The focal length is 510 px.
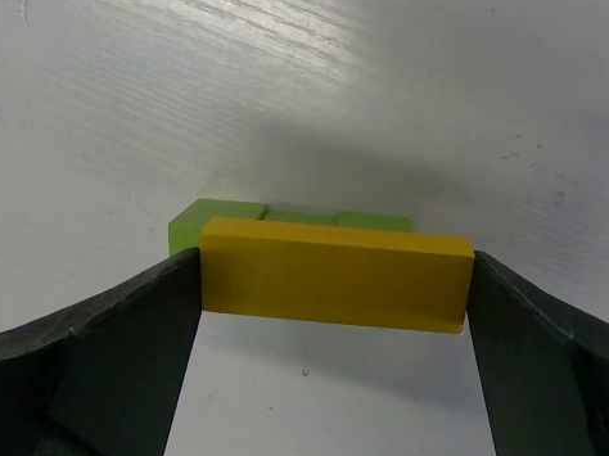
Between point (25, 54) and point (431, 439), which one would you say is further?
point (431, 439)

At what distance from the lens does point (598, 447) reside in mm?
66

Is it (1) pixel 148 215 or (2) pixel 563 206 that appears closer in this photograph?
(2) pixel 563 206

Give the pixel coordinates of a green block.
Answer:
(229, 207)

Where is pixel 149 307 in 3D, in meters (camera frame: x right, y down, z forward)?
(-0.033, 0.017, 0.114)

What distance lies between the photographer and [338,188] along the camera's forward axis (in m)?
0.171

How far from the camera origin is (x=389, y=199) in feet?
0.556

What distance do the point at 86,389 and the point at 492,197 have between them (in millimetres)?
129

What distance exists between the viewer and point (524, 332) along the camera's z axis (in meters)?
0.095

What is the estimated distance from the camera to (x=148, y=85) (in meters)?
0.168

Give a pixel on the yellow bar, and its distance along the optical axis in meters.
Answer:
[316,269], 0.142 meters

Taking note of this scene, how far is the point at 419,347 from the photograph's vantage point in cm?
18.8

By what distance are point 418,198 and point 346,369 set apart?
0.241 ft

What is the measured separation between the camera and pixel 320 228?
14.9 cm

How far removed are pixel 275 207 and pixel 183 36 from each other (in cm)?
6.3

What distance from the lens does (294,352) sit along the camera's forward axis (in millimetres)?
197

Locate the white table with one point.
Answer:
[316,22]

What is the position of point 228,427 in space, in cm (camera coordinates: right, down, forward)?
(-3.1, 8.1, 21.4)

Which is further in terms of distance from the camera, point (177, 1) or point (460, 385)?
point (460, 385)

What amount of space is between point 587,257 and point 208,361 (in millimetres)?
146
